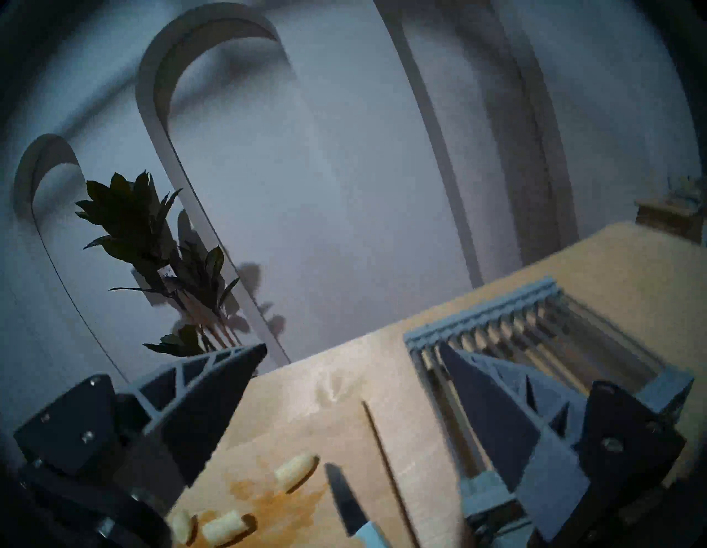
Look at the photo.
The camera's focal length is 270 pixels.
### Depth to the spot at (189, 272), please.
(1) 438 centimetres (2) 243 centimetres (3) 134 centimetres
3

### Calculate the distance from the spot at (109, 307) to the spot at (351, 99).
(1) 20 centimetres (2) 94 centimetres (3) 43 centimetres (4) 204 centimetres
4

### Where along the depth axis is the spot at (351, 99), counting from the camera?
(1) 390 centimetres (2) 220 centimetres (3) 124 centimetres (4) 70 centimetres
3

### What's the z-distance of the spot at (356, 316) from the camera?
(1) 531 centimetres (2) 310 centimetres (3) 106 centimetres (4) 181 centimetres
4

